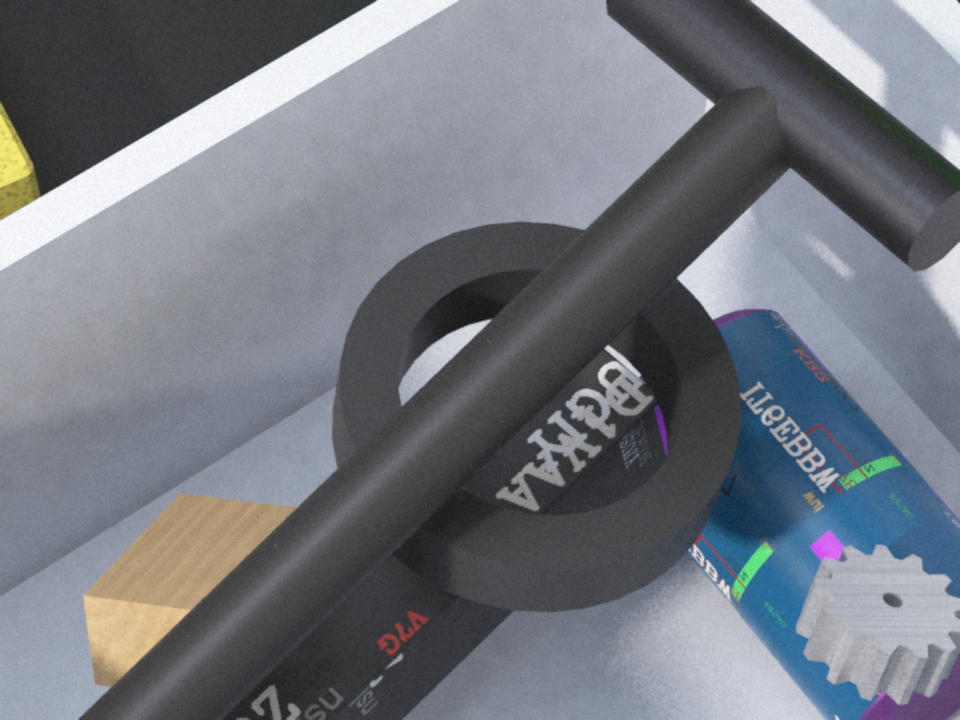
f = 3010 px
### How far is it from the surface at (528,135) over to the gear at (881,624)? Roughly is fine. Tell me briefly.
Estimated: 19 centimeters.

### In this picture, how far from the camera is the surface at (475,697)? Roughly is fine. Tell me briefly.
Close to 88 centimeters.

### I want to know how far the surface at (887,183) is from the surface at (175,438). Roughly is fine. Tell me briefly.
Roughly 25 centimeters in a straight line.

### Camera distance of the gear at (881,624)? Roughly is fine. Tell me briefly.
Roughly 79 centimeters from the viewpoint.

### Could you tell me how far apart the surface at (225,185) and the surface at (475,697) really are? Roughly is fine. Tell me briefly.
18 centimeters or so.

